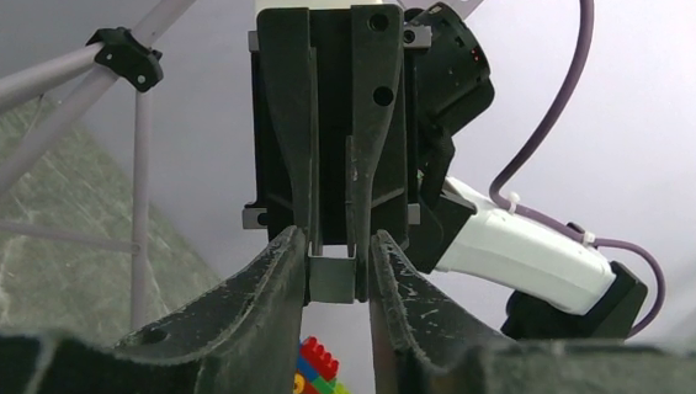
How much distance lies between the spot at 78,165 and the spot at 287,121, point to point, in m?

0.673

Check if the spot at 11,88 is closer to camera than the spot at 412,76. Write 1 for yes and 0 for no.

0

Need depth of the spot at 318,49 from the camera. [m]

0.219

Is it the spot at 442,188 or the spot at 287,121 that's farther from the camera?

spot at 442,188

How far is the spot at 78,165 from where the picture was taken, in m?

0.763

From where this photo was taken, how far away is the spot at 504,238, in m?

0.388

What's the 3D distance the spot at 442,188 to the spot at 504,238, in m?

0.060

